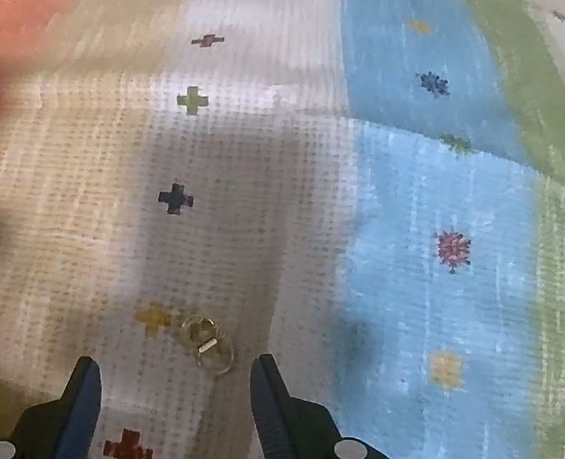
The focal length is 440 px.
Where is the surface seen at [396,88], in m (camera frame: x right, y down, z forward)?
(0.073, -0.086, 0.256)

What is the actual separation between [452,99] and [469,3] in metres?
0.144

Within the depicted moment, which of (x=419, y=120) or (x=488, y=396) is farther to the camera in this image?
(x=419, y=120)

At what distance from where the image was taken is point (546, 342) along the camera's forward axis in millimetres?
202

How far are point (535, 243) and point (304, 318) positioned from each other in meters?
0.148

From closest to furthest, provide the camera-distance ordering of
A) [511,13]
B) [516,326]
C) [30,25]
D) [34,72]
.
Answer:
1. [516,326]
2. [34,72]
3. [30,25]
4. [511,13]

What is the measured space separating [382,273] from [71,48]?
230 mm

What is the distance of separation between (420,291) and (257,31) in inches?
7.23

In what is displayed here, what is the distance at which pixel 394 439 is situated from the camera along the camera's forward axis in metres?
0.170

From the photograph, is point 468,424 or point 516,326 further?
point 516,326

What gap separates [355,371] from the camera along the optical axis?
0.180 m

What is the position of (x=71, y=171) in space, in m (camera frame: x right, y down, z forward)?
(-0.107, -0.032, 0.206)

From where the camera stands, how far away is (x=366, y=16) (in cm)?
28.6

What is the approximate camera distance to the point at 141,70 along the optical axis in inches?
9.28

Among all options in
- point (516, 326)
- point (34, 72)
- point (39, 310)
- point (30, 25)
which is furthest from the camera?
point (30, 25)

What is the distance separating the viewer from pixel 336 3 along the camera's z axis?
28.9 cm

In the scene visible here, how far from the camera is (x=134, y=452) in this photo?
0.510 ft

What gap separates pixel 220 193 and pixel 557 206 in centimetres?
20.8

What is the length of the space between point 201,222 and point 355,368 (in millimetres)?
96

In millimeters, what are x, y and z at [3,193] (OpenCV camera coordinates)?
(-144, -21, 195)

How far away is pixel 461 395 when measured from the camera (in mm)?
184

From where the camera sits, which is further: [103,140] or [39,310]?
[103,140]

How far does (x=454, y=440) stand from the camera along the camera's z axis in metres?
0.173
